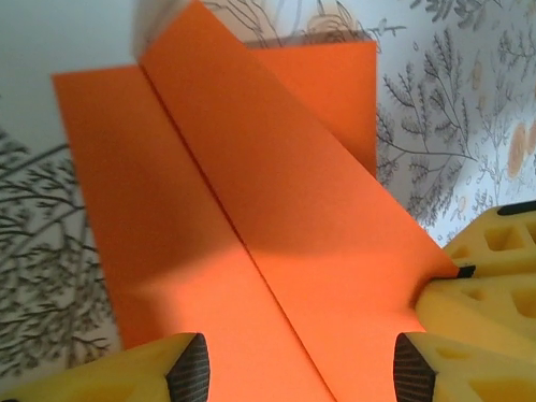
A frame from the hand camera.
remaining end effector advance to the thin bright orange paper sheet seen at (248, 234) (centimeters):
2.4
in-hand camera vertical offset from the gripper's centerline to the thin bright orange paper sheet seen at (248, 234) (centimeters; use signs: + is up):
1.6
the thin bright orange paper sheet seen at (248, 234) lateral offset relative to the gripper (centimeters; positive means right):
-1.4
